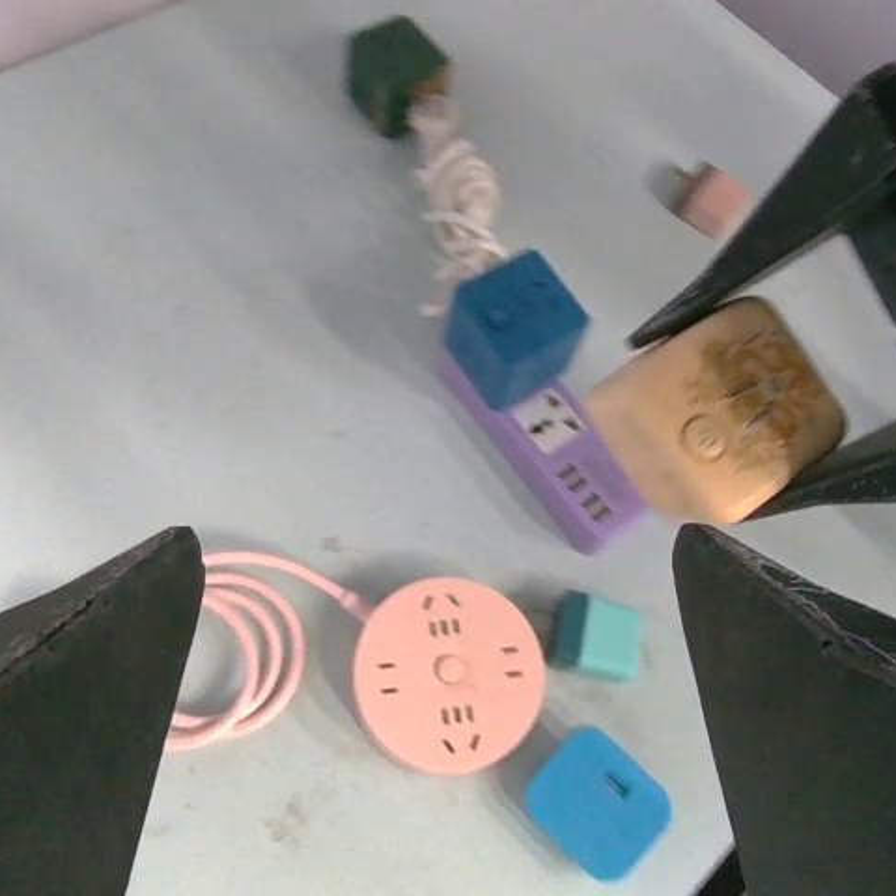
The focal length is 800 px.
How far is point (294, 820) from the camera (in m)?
0.40
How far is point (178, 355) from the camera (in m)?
0.50
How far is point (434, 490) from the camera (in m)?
0.49
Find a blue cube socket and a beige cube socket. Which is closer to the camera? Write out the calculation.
Blue cube socket: pixel (594, 801), depth ~ 40.4 cm
Beige cube socket: pixel (715, 411), depth ~ 24.3 cm
Comparison: 24.3 < 40.4
Closer: beige cube socket
